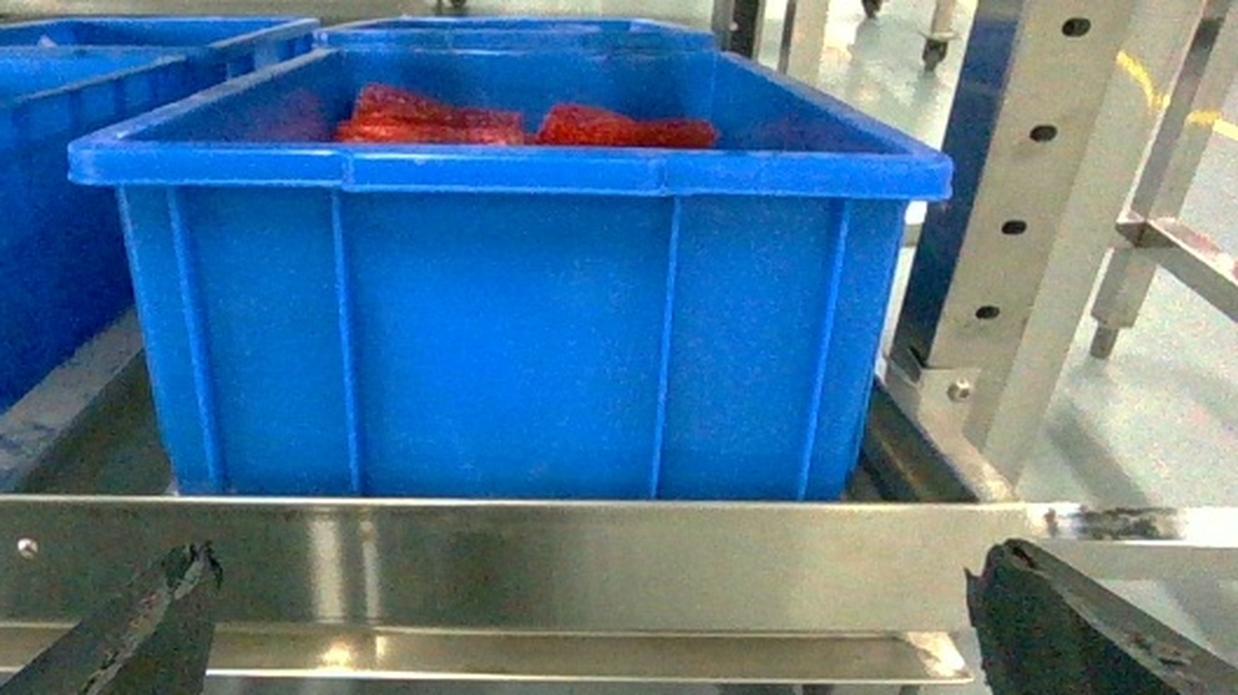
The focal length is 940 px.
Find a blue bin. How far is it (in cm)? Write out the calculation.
Location: (377, 319)
Edge pixels: (135, 268), (891, 278)
Size in the image = √((891 − 135)² + (278 − 268)²) = 756 px
Physical size ≈ 31.2 cm
Distance from the camera = focal length × physical size / size in the image = 940 × 31.2 / 756 = 38.8 cm
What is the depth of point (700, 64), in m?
0.793
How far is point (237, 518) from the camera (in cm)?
40.6
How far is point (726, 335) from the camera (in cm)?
39.3
